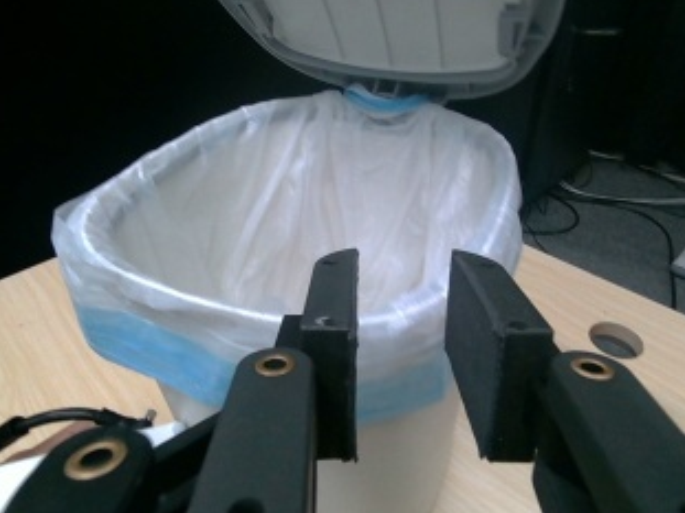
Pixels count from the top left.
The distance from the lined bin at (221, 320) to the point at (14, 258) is 95.7cm.
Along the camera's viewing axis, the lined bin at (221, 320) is 16.2cm out.
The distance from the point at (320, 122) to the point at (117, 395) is 30.0cm.
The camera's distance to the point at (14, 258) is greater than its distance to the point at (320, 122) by 60.0cm.
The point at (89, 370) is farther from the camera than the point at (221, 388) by 27.5cm.
